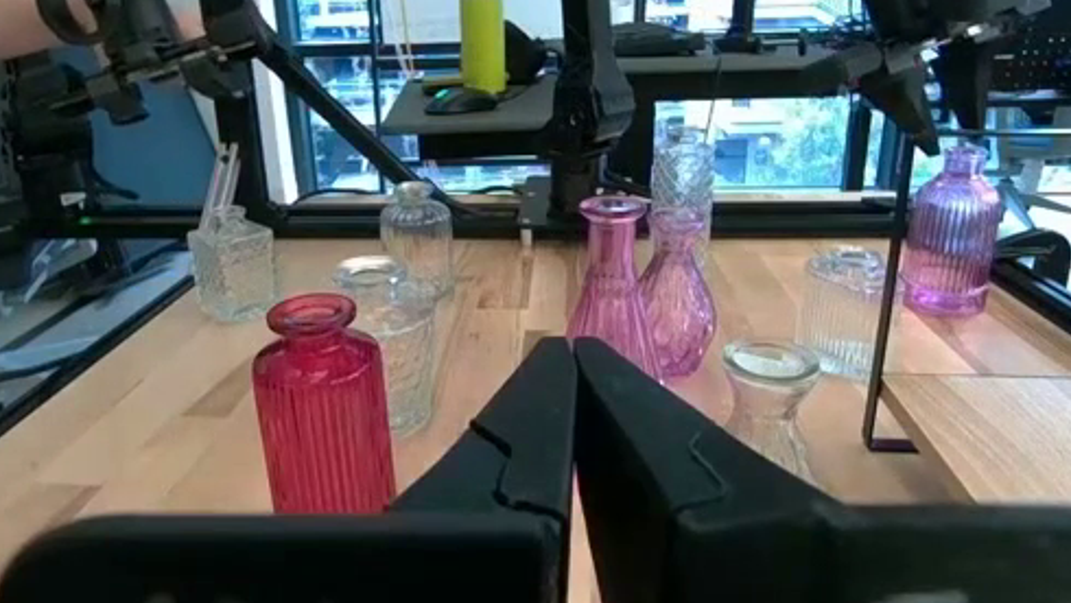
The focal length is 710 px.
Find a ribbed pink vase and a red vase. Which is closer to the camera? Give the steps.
Ribbed pink vase: at (958, 210), depth ≈ 54.1 cm
Red vase: at (315, 372), depth ≈ 27.3 cm
Comparison: 27.3 < 54.1
Answer: red vase
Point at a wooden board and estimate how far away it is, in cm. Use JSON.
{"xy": [140, 440], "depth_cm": 43.0}
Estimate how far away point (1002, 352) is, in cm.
50.3
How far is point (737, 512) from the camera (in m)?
0.057
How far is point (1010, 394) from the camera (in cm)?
36.8
